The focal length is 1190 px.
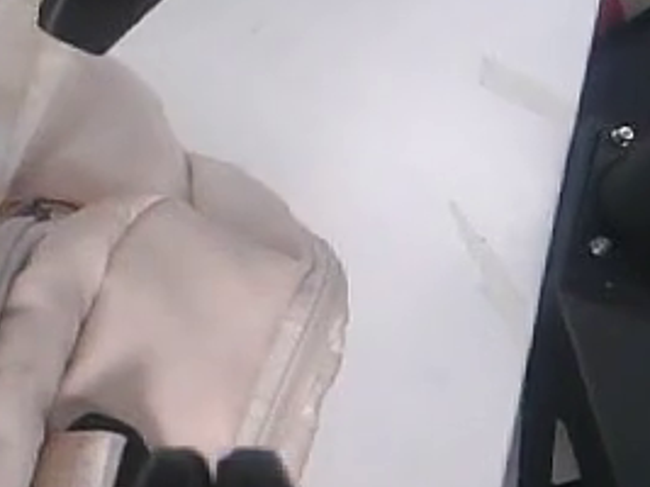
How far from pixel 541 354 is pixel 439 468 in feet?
0.343

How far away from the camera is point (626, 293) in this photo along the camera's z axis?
0.553m

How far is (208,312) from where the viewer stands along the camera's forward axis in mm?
284

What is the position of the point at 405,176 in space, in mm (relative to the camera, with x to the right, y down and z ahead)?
(35, -30, 535)

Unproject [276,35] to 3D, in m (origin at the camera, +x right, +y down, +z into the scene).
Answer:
(-0.022, -0.094, 0.541)

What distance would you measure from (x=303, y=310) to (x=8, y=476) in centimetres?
8.8

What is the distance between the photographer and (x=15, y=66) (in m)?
0.363

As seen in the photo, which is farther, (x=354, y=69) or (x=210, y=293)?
(x=354, y=69)

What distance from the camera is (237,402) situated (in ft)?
0.913

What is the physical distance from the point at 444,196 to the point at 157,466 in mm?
438

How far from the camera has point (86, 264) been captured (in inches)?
10.82

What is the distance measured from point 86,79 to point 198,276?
11.1 cm

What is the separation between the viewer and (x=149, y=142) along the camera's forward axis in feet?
1.152

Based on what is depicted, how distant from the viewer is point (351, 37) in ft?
1.837

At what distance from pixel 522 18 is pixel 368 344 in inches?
8.59

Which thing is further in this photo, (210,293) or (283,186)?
(283,186)

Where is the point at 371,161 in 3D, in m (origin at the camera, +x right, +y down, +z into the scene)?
(0.020, -0.036, 0.531)

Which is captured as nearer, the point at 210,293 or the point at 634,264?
the point at 210,293

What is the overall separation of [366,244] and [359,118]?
0.212 ft

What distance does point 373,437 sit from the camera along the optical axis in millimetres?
467

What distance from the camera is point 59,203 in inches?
12.77
